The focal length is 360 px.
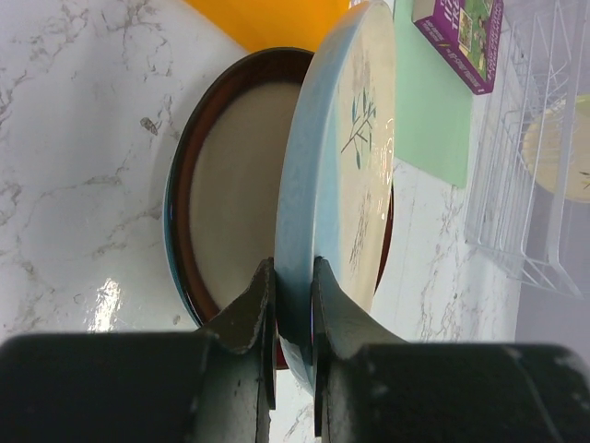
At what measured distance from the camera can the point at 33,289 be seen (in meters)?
0.16

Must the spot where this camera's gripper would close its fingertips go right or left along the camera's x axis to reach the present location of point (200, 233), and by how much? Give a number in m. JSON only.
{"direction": "left", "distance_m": 0.054}

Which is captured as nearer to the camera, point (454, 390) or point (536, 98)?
point (454, 390)

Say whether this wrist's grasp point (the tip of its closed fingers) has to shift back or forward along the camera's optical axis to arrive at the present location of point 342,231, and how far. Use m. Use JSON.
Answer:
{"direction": "forward", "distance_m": 0.054}

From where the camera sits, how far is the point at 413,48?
38.5 cm

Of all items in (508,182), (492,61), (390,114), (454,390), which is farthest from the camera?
(508,182)

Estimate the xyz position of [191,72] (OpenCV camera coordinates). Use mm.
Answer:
(-63, -87, 207)

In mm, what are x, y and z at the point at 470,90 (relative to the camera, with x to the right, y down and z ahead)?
(239, -185, 503)

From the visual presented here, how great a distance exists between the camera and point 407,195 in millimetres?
393

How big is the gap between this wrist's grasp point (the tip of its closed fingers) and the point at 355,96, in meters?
0.10

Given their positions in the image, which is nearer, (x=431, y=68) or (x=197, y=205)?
(x=197, y=205)

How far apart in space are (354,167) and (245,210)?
0.07 meters

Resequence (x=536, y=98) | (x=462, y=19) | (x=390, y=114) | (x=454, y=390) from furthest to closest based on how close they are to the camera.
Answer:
1. (x=536, y=98)
2. (x=462, y=19)
3. (x=390, y=114)
4. (x=454, y=390)

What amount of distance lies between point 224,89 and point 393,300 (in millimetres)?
277

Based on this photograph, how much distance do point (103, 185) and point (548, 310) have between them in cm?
88.7

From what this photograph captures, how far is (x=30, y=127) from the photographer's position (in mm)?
156

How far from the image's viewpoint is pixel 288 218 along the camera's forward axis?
0.12m

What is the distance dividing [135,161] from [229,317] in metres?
0.13

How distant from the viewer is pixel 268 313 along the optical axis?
93 millimetres

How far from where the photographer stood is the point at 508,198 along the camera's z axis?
0.66 meters

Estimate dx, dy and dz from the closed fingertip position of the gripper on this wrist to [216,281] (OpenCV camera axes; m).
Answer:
(-0.047, 0.015, 0.061)

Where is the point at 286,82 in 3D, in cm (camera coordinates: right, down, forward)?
(-0.9, -9.4, 24.1)

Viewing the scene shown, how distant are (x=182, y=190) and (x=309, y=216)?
9.8 centimetres

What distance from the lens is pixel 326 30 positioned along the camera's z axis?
0.936ft

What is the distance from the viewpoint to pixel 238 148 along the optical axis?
221 mm

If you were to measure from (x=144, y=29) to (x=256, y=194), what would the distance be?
0.356 ft

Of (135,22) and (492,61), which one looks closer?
(135,22)
